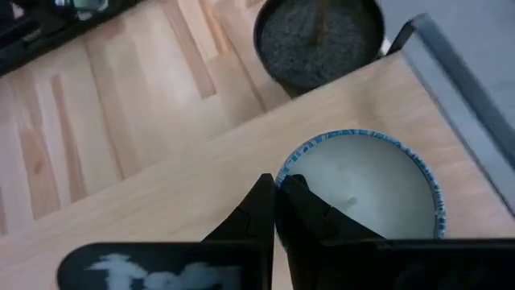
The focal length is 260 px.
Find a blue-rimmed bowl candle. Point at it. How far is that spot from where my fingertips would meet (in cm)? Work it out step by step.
Where the fingertips would meet: pixel (282, 190), depth ≈ 10.9 cm
Blue-rimmed bowl candle: pixel (365, 173), depth ≈ 11.4 cm
Ahead = object depth − fingertip depth = 11.4 − 10.9 = 0.5 cm
Right of the fingertips ≈ 3.7 cm
Down from the fingertips ≈ -0.6 cm
Total distance = √(ahead² + right² + down²) = √(0.5² + 3.7² + (-0.6)²) = 3.8 cm
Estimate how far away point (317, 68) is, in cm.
24.4
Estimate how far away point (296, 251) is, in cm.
7.8
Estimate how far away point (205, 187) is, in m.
0.177
